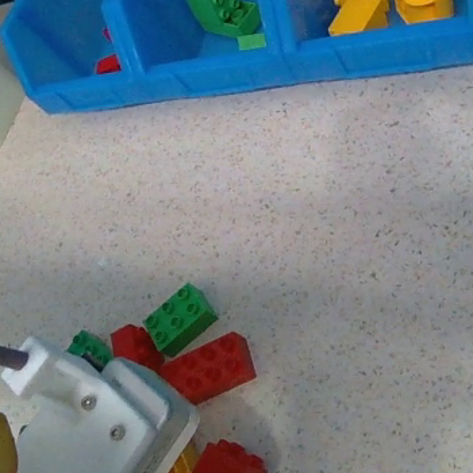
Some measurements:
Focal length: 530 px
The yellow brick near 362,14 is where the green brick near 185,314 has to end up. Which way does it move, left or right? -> right
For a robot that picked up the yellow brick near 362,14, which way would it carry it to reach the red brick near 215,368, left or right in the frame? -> left
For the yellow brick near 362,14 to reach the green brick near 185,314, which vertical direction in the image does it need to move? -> down
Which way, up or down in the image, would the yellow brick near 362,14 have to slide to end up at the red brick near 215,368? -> down
